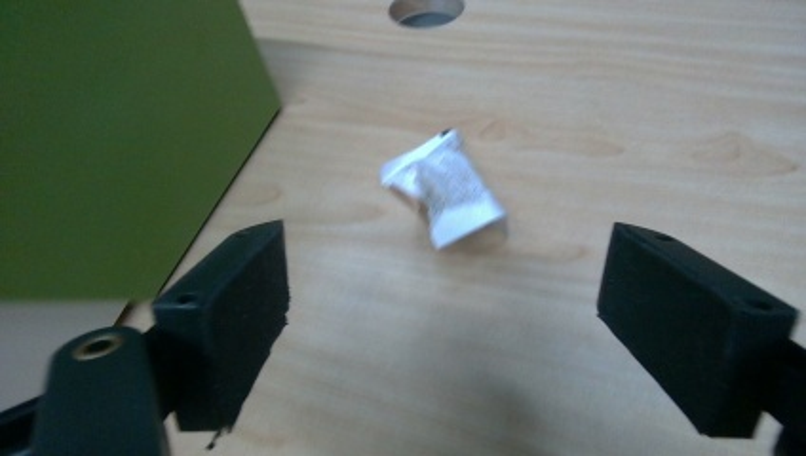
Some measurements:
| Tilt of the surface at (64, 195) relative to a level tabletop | 90° |
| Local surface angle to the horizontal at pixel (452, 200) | 19° |
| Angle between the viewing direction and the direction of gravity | 34° |
